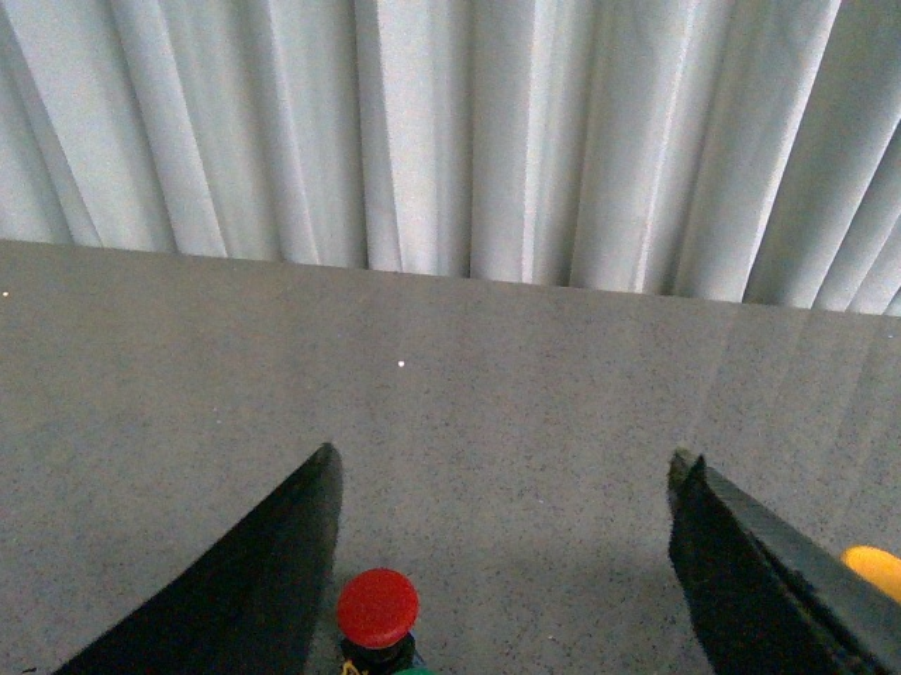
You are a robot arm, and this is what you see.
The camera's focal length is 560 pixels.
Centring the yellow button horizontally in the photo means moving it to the left.
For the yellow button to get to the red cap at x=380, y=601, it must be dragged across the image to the left.
